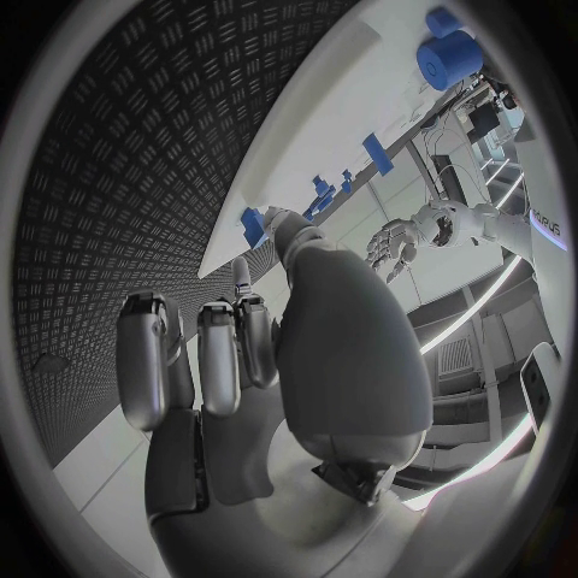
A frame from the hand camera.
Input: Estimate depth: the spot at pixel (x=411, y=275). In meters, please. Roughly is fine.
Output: It's 1.29 meters away.
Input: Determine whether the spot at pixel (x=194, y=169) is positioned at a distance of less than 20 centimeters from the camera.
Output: Yes.
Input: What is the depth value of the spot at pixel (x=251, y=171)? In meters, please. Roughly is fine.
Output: The spot at pixel (x=251, y=171) sits about 0.09 meters away.
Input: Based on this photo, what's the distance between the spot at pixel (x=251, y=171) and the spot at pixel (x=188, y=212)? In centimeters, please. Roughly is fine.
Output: Roughly 4 centimeters in a straight line.
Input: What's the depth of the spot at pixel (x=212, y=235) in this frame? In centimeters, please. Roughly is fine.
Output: Around 13 centimeters.
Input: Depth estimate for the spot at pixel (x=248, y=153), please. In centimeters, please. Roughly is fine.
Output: 8 centimeters from the camera.
